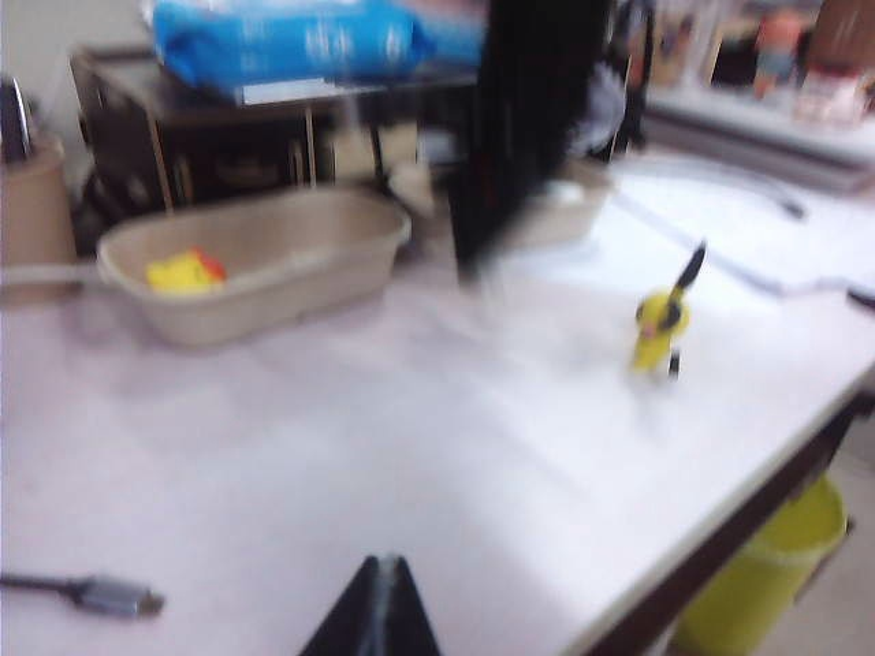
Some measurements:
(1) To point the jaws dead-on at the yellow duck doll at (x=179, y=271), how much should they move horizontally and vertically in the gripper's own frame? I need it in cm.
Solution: left 15.0, down 6.7
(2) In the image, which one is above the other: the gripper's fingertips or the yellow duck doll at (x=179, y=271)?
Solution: the yellow duck doll at (x=179, y=271)
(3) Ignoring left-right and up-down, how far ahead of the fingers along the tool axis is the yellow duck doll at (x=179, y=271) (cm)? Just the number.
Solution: 26.8
